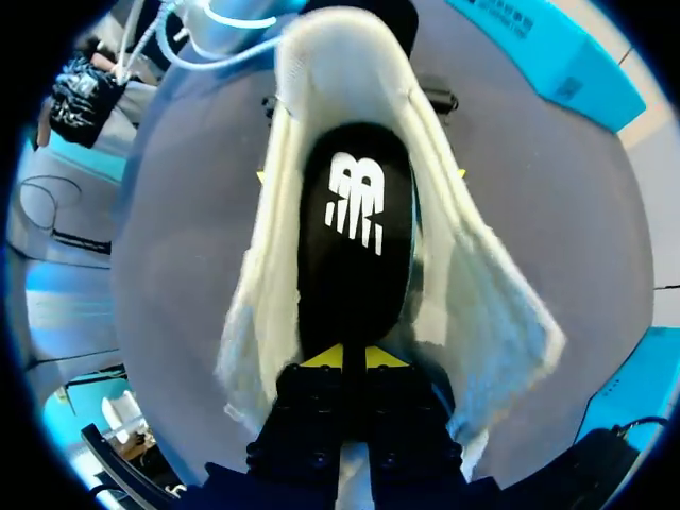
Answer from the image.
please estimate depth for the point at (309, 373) 8 cm.
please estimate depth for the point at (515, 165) 15 cm.
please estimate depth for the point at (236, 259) 16 cm.
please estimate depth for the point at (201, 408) 15 cm.
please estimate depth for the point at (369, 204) 11 cm.
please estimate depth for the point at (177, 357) 16 cm.
